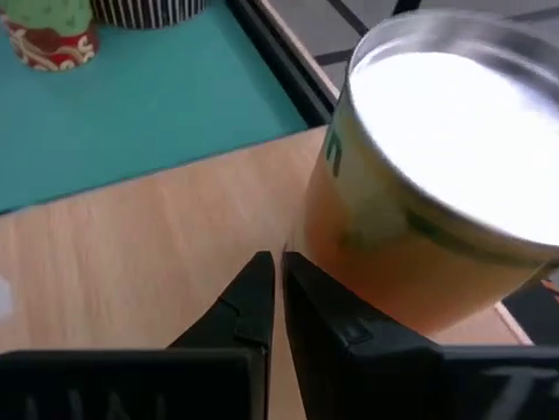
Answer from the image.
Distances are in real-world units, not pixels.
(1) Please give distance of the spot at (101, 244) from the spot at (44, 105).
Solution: 15.9 centimeters.
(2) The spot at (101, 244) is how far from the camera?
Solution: 16.1 centimeters.
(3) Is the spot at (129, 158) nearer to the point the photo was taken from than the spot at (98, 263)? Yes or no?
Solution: No.
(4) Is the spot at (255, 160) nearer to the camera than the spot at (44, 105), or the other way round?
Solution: The spot at (255, 160).
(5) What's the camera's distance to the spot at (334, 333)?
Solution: 6.4 centimeters.
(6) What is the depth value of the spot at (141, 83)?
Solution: 28.3 centimeters.
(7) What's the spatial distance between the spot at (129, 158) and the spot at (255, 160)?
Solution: 9.7 centimeters.
